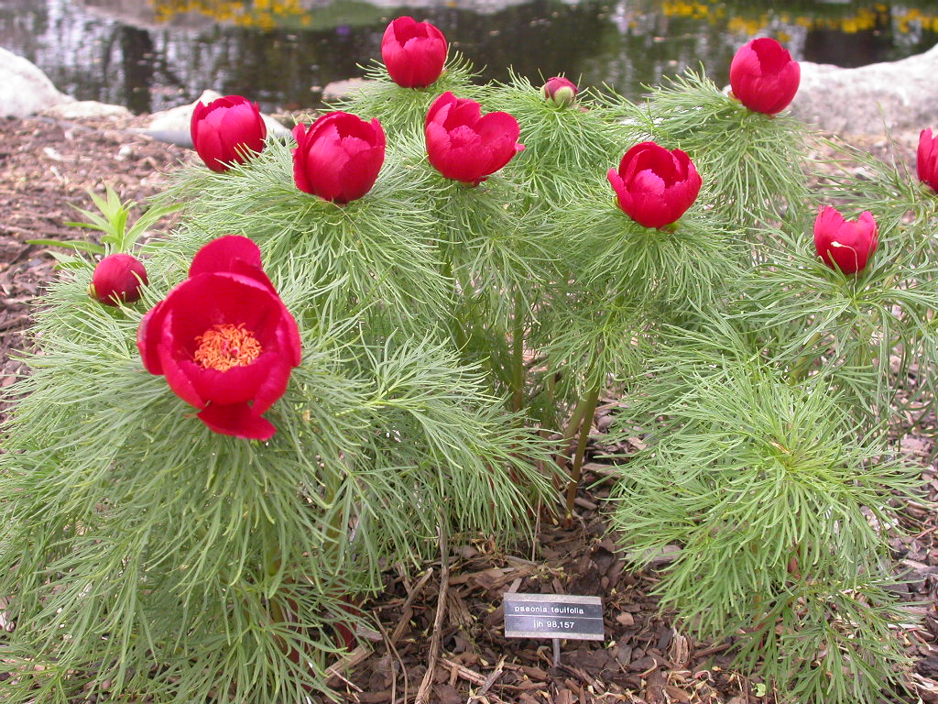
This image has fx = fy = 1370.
Question: Looking at this picture, how long is the plant label sign? No need to be exact.
Answer: I'd say 3 inches.

Question: what is distance of the peony bud at column 469, row 139 to the camera
No need to be exact.
Answer: The depth is 38 inches.

Question: What is the distance between the camera and the plant label sign? No need to be exact.
Answer: Maybe 41 inches.

Question: 5.6 inches wide hole, the peony bud at column 469, row 139 pass or not
Answer: yes

Question: Can you tell me which is farther away, the red peony flower at column 223, row 339 or the green stem at column 581, row 448?
Answer: The green stem is more distant.

Question: For my lab report, what is the width of the red peony flower at column 223, row 339? No need to be exact.
Answer: Around 4 inches, I'd say.

